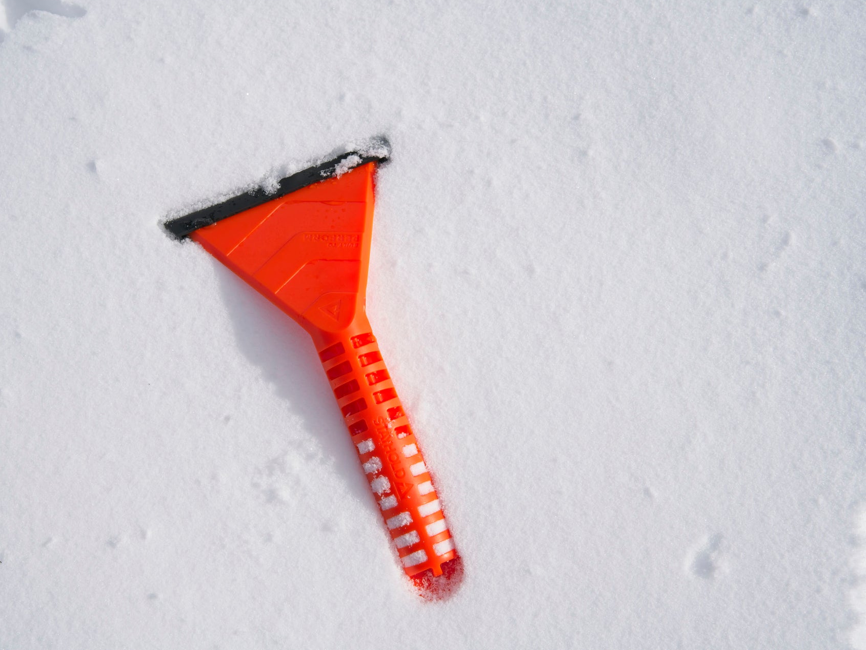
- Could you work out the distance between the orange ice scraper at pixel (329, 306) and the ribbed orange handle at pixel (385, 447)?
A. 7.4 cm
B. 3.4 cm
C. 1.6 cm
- A.
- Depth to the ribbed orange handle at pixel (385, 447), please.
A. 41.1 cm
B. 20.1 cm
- A.
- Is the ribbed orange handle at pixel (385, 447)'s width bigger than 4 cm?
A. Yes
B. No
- B.
